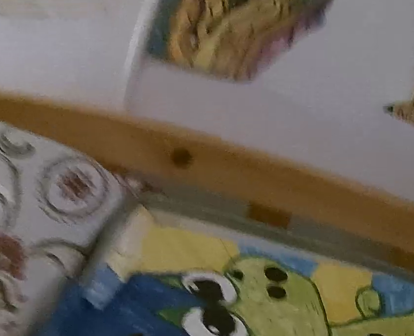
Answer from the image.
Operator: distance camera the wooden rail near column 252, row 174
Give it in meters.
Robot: 0.379 meters.
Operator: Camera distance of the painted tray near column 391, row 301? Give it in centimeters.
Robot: 34.7 centimeters.
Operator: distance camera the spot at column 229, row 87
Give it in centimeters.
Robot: 42.3 centimeters.
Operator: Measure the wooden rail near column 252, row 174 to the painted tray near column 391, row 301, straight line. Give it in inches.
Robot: 8.3 inches.
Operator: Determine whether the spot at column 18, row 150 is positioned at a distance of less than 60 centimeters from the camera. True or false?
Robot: True.
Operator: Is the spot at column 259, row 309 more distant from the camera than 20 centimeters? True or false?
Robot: True.
